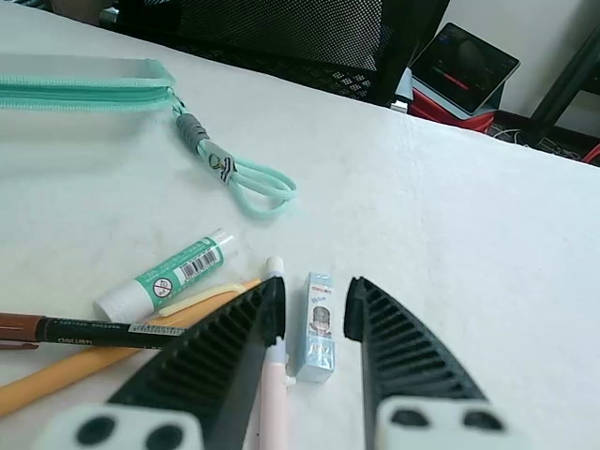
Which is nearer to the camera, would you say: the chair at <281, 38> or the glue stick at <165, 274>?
glue stick
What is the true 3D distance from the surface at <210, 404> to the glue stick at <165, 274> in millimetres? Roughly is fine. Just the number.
143
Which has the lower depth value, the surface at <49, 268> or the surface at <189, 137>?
surface at <49, 268>
